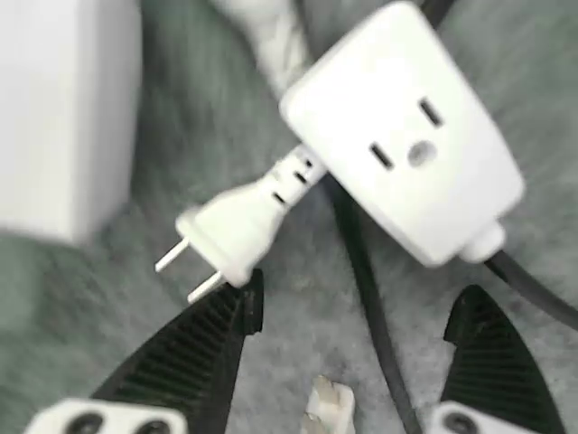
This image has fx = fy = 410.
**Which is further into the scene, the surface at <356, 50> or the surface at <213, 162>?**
the surface at <213, 162>

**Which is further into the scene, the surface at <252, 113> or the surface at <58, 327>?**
the surface at <58, 327>

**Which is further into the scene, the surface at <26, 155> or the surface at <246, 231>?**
the surface at <246, 231>

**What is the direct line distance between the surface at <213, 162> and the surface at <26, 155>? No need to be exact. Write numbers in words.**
four centimetres

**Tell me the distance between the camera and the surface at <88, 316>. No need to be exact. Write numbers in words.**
thirteen centimetres

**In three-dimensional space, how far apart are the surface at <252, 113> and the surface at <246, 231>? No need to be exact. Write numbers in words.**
three centimetres

